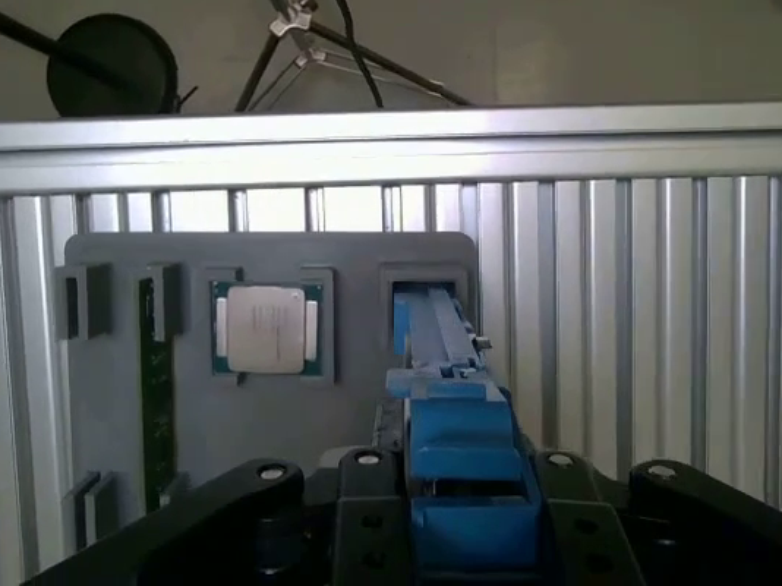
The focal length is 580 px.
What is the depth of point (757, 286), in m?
0.31
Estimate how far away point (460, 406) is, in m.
0.12
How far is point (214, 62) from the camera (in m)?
1.09
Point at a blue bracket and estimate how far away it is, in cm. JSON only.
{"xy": [479, 526], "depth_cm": 9.8}
